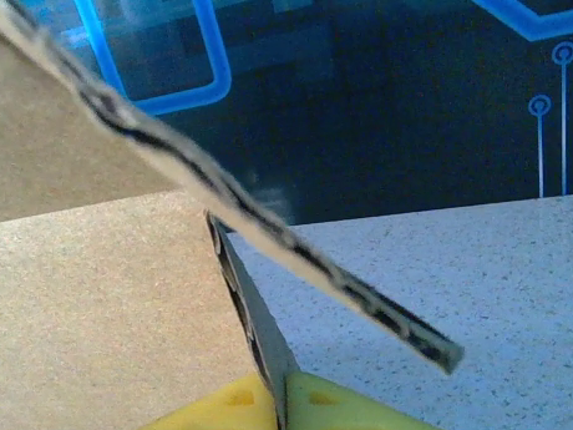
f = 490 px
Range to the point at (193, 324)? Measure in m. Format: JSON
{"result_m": 0.115}
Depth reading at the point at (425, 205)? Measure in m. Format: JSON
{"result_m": 0.471}
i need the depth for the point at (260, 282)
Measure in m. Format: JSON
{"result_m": 0.430}
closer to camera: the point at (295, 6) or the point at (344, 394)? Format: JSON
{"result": "point at (344, 394)"}
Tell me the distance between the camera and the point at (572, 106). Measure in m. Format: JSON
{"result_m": 0.404}
